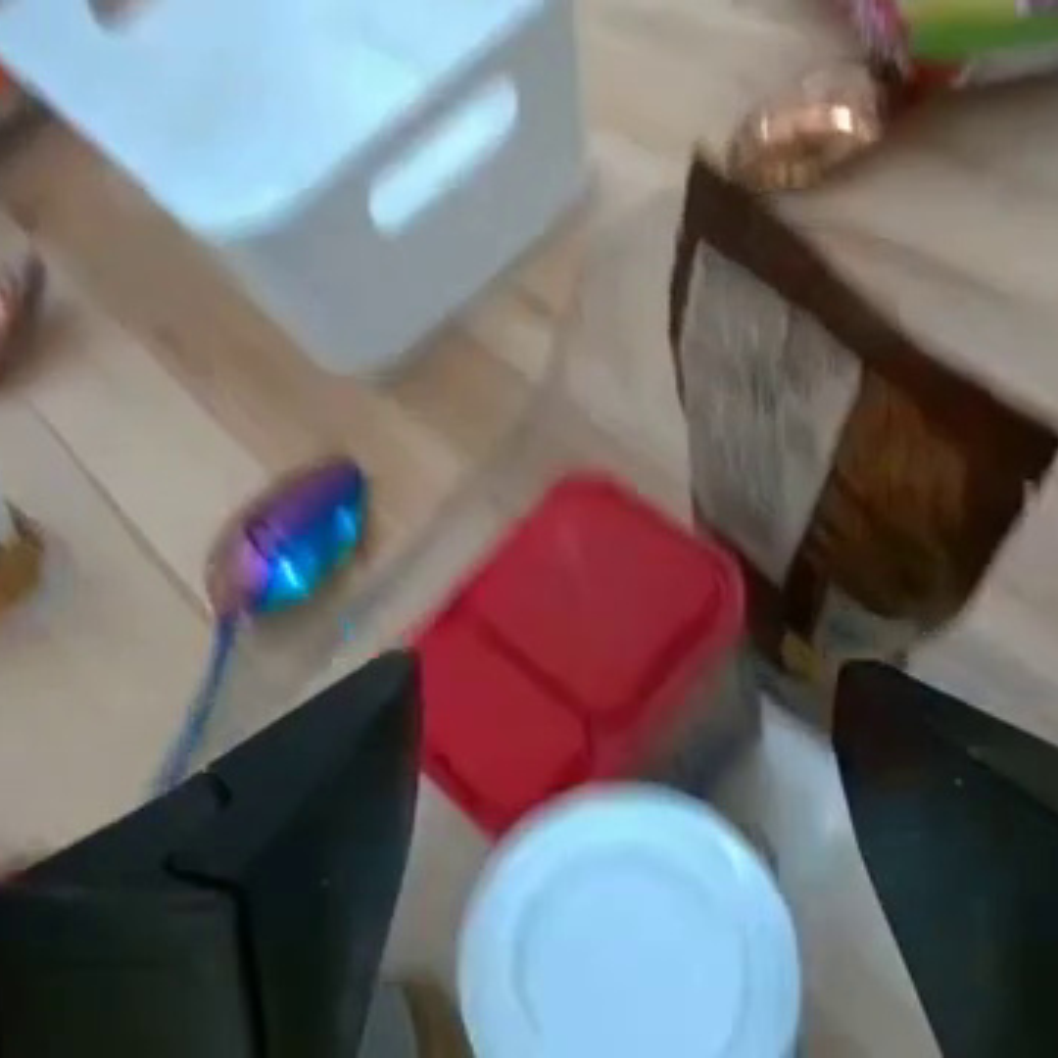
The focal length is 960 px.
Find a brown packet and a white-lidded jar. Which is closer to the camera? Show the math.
Brown packet: pixel (847, 445), depth ≈ 16.5 cm
White-lidded jar: pixel (627, 938), depth ≈ 12.5 cm
Comparison: 12.5 < 16.5
Closer to the camera: white-lidded jar
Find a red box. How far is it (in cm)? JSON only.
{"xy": [580, 659], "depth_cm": 17.0}
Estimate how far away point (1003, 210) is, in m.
0.297
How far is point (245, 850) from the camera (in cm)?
6.2
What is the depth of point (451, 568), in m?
0.287
